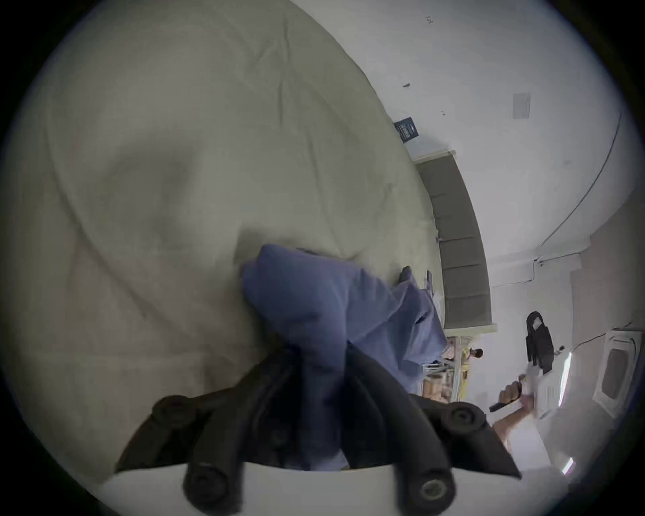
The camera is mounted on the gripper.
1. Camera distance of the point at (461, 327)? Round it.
77 cm.
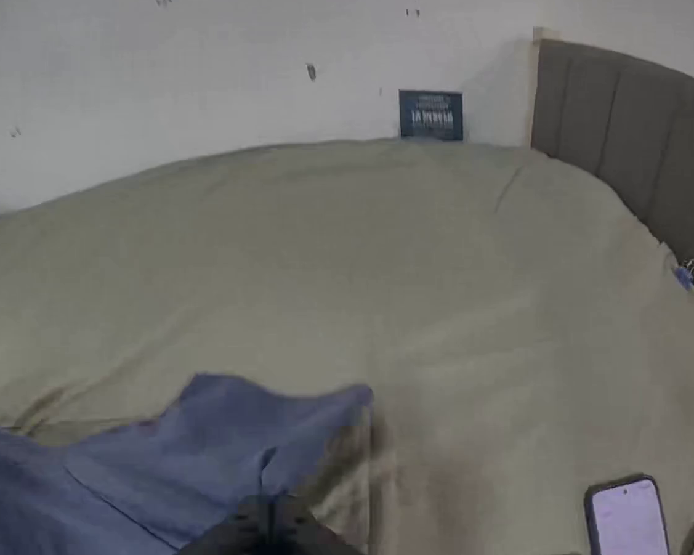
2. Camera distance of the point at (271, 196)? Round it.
58 cm.
